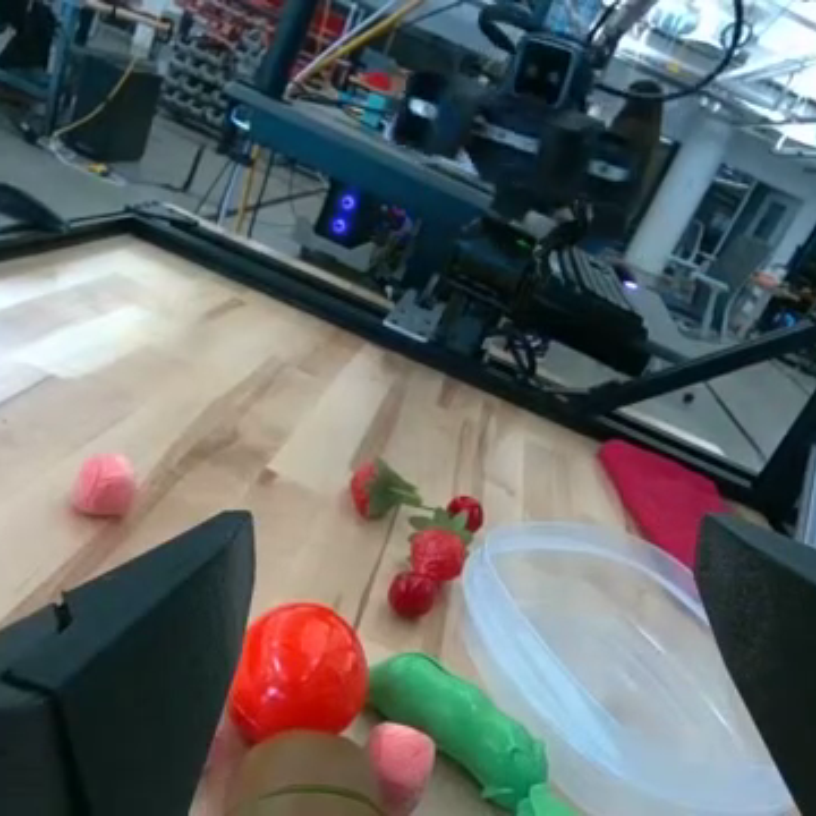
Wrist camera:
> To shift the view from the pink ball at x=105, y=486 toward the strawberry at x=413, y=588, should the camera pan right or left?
Right.
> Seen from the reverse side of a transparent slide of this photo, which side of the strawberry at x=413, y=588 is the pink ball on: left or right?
Right.
